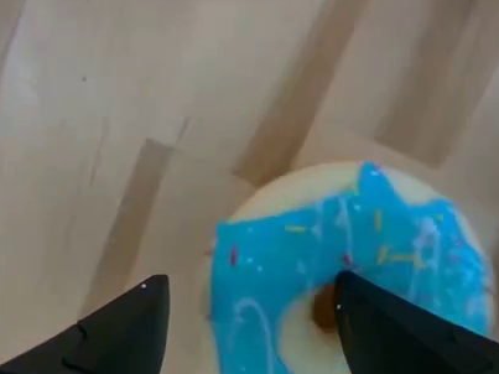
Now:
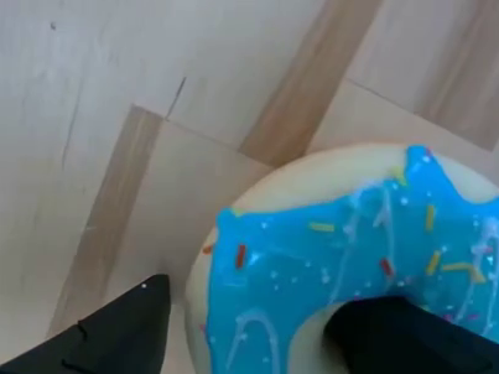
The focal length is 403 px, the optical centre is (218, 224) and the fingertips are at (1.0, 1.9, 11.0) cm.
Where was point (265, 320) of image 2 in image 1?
[256, 306]
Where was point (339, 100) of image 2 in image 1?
[314, 133]
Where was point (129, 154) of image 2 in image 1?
[144, 175]
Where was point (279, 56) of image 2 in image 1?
[259, 102]
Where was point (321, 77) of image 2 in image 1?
[296, 117]
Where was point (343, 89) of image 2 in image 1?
[316, 124]
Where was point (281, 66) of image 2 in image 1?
[261, 109]
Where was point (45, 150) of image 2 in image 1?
[76, 174]
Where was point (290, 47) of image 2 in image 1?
[268, 94]
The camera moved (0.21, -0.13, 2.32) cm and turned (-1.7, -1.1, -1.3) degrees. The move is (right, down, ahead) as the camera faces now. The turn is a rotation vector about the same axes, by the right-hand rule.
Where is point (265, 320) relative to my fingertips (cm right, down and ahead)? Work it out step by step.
Same point in image 1: (256, 306)
Lens distortion: small
Corrected for the turn = (256, 306) rotated by (1.7, 1.1, 1.3) degrees = (262, 295)
Parallax in y = 295 − 320 = -25 px
Pixels from centre = 295 − 224 = 71 px
Depth = (focal length × move down − pixels from centre × move ahead) / parallax = (403 × (-0.13) − 71 × 2.32) / (-25) = (-52.39 − 164.72) / (-25) = -217.11 / (-25) = 8.7 cm
Right of the camera = (x − centre x) × depth / focal length = (265 − 218) × 8.7 / 403 = 1.0 cm
Down from the camera = (y − centre y) × depth / focal length = (320 − 224) × 8.7 / 403 = 2.1 cm
From the fingertips = (right, down, depth) − fingertips = (1.0, 2.1, 8.7) − (1.0, 1.9, 11.0) = (0.0, 0.2, -2.3) cm
Between the fingers? yes
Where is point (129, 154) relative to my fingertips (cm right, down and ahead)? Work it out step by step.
Same point in image 1: (144, 175)
Lens distortion: small
Corrected for the turn = (144, 175) rotated by (1.7, 1.1, 1.3) degrees = (153, 161)
Parallax in x = 153 − 129 = 24 px
Pixels from centre = 153 − 218 = -65 px
Depth = (focal length × move right − pixels from centre × move ahead) / parallax = (403 × 0.21 − (-65) × 2.32) / 24 = (84.63 − (-150.8)) / 24 = 235.43 / 24 = 9.8 cm
Right of the camera = (x − centre x) × depth / focal length = (129 − 218) × 9.8 / 403 = -2.2 cm
Down from the camera = (y − centre y) × depth / focal length = (154 − 224) × 9.8 / 403 = -1.7 cm
From the fingertips = (right, down, depth) − fingertips = (-2.2, -1.7, 9.8) − (1.0, 1.9, 11.0) = (-3.2, -3.6, -1.2) cm
Between the fingers? no
